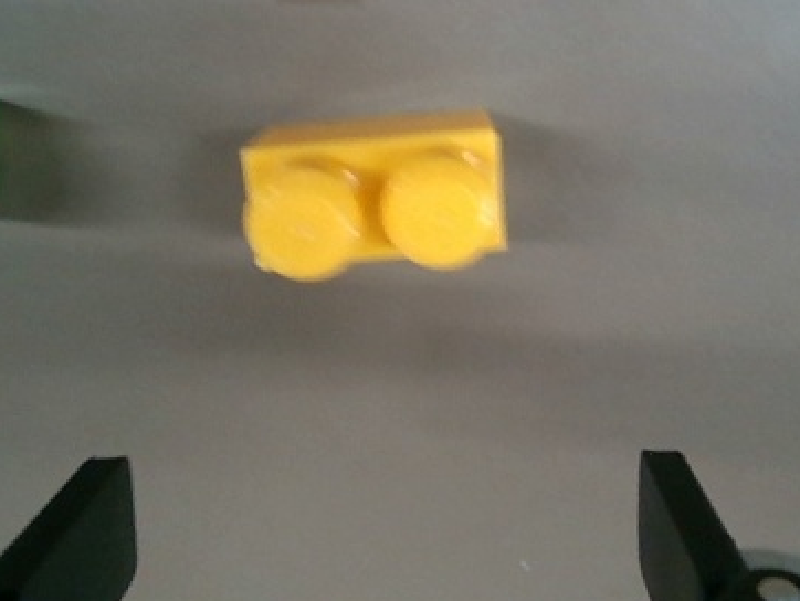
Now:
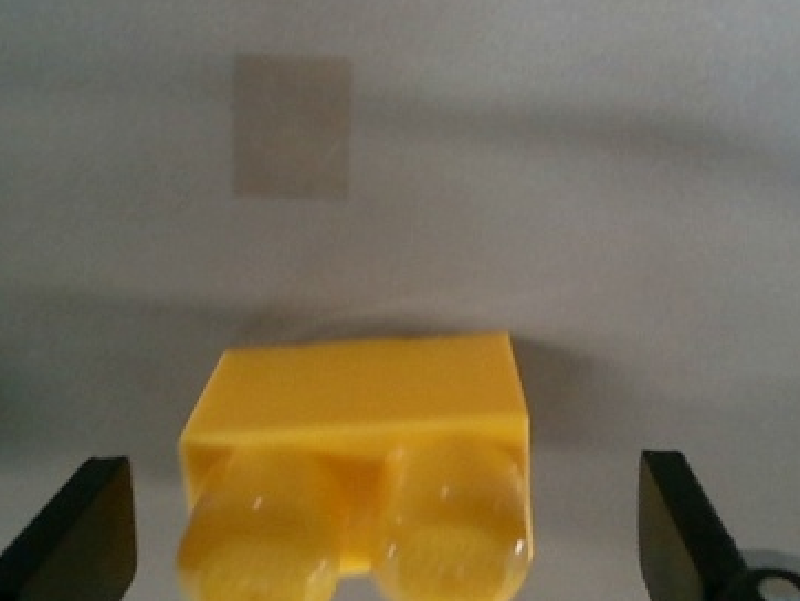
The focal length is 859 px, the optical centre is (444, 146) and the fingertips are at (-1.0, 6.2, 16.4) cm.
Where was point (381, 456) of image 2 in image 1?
[386, 161]
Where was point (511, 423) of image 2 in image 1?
[481, 137]
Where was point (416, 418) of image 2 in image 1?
[411, 135]
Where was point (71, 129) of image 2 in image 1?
out of view
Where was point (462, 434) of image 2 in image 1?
[445, 144]
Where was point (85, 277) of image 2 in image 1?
[164, 69]
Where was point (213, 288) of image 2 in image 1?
[261, 75]
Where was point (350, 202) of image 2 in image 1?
[364, 6]
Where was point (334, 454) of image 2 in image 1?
[351, 163]
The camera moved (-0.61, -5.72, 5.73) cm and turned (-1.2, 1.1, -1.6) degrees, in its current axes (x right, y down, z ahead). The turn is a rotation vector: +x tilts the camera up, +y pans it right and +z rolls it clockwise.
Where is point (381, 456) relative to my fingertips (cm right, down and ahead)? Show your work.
In image 1: (386, 161)
Lens distortion: small
With the camera's turn undone = (386, 161) rotated by (1.2, -1.1, 1.6) degrees = (369, 141)
Parallax in y = 141 - 456 = -315 px
Pixels from centre = 141 - 146 = -5 px
Depth = (focal length * move down - pixels from centre * move ahead) / parallax = (859 * (-5.72) - (-5) * 5.73) / (-315) = (-4913.48 - (-28.65)) / (-315) = -4884.83 / (-315) = 15.5 cm
Right of the camera = (x - centre x) * depth / focal length = (381 - 444) * 15.5 / 859 = -1.1 cm
Down from the camera = (y - centre y) * depth / focal length = (456 - 146) * 15.5 / 859 = 5.6 cm
From the fingertips = (right, down, depth) - fingertips = (-1.1, 5.6, 15.5) - (-1.0, 6.2, 16.4) = (-0.1, -0.6, -0.9) cm
Between the fingers? yes
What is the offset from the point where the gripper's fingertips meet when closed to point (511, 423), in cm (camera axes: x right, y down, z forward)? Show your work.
In image 1: (481, 137)
Lens distortion: small
With the camera's turn undone = (481, 137) rotated by (1.2, -1.1, 1.6) degrees = (465, 120)
Parallax in y = 120 - 423 = -303 px
Pixels from centre = 120 - 146 = -26 px
Depth = (focal length * move down - pixels from centre * move ahead) / parallax = (859 * (-5.72) - (-26) * 5.73) / (-303) = (-4913.48 - (-148.98)) / (-303) = -4764.5 / (-303) = 15.7 cm
Right of the camera = (x - centre x) * depth / focal length = (511 - 444) * 15.7 / 859 = 1.2 cm
Down from the camera = (y - centre y) * depth / focal length = (423 - 146) * 15.7 / 859 = 5.1 cm
From the fingertips = (right, down, depth) - fingertips = (1.2, 5.1, 15.7) - (-1.0, 6.2, 16.4) = (2.2, -1.1, -0.7) cm
Between the fingers? maybe
